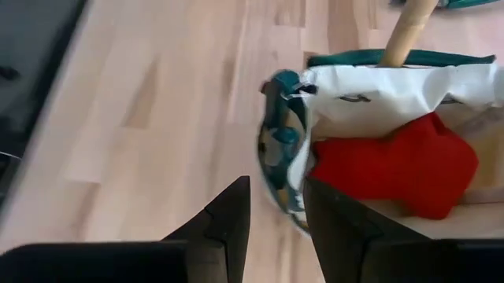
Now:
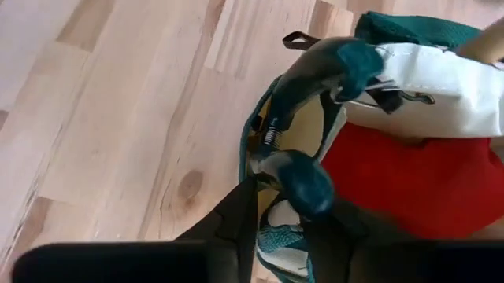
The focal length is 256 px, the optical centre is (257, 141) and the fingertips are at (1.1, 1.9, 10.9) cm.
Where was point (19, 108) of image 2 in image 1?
[105, 178]
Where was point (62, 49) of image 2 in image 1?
[126, 131]
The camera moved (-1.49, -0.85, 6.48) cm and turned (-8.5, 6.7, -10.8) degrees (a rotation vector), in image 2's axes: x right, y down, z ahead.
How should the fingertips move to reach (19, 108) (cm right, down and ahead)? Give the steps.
Match in image 1: (105, 178)
Lens distortion: small
With the camera's turn undone = (105, 178) rotated by (8.5, -6.7, 10.8) degrees = (61, 107)
Disparity in x = 61 - 19 = 42 px
Pixels from centre = 61 - 257 = -196 px
Depth = (focal length * move right - pixels from centre * move ahead) / disparity = (256 * (-1.49) - (-196) * 6.48) / 42 = (-381.44 - (-1270.08)) / 42 = 888.64 / 42 = 21.2 cm
Right of the camera ~ -20.0 cm
Down from the camera ~ -2.8 cm
Offset = (right, down, depth) - fingertips = (-20.0, -2.8, 21.2) - (1.1, 1.9, 10.9) = (-21.1, -4.7, 10.3) cm
Would the fingertips close on that exact spot? no
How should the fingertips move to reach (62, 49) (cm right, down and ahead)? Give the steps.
Match in image 1: (126, 131)
Lens distortion: small, but the shift is too small to rely on once the turn is undone
Depth ~ 22.0 cm
Right of the camera ~ -17.0 cm
Down from the camera ~ -8.0 cm
Offset = (right, down, depth) - fingertips = (-17.0, -8.0, 22.0) - (1.1, 1.9, 10.9) = (-18.1, -9.9, 11.1) cm
Would the fingertips close on that exact spot? no
